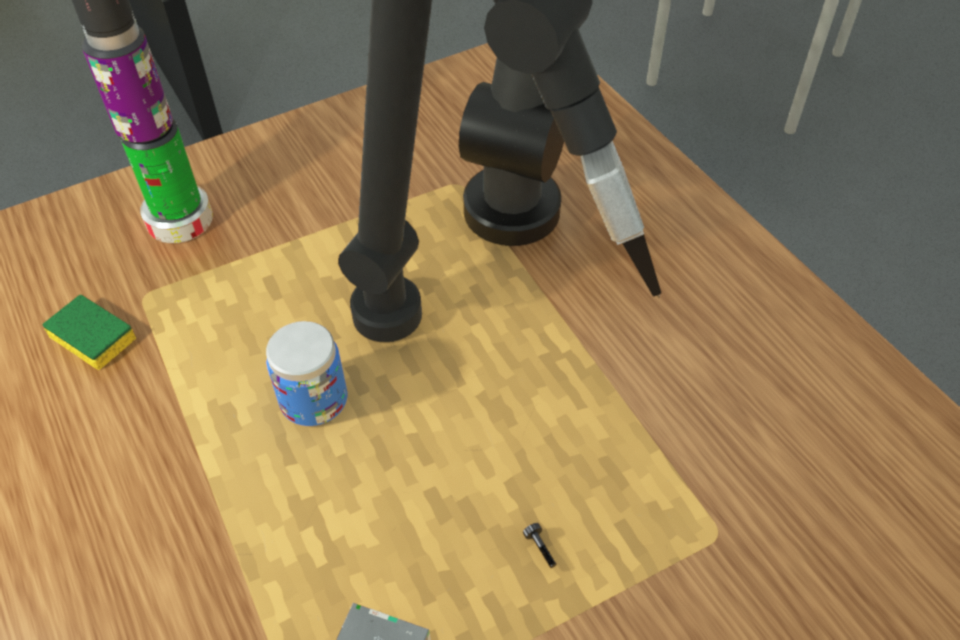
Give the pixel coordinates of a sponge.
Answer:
(89, 331)

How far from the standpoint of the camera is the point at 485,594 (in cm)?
87.5

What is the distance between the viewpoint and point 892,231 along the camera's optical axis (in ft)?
6.80

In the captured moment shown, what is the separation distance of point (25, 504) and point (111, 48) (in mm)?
482

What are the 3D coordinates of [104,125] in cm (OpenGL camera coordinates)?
(-95.5, 49.5, -232.4)

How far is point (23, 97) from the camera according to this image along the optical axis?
2.40 metres

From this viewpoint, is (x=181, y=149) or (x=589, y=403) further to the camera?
(x=181, y=149)

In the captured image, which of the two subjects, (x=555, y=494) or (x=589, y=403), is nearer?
(x=555, y=494)

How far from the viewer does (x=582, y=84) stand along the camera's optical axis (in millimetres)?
731

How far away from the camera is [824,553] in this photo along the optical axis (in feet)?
2.95

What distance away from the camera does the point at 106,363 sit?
104.8cm

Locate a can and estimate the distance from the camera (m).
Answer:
(130, 90), 0.996 m

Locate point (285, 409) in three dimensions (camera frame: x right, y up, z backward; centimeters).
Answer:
(-20.8, -9.6, -97.9)

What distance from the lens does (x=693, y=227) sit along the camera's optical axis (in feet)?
3.89

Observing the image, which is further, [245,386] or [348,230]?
[348,230]

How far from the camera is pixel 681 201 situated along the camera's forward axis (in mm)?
1215

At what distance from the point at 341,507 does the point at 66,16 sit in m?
2.27

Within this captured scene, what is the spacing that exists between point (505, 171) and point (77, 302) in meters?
0.53

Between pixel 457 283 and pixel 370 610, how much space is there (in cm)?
48.5
